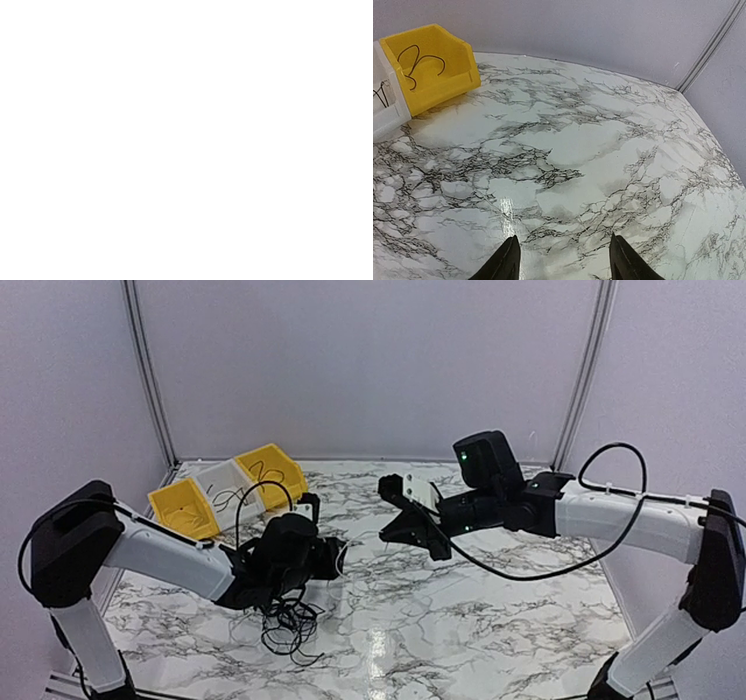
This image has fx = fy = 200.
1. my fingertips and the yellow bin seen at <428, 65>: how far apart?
~39.8 cm
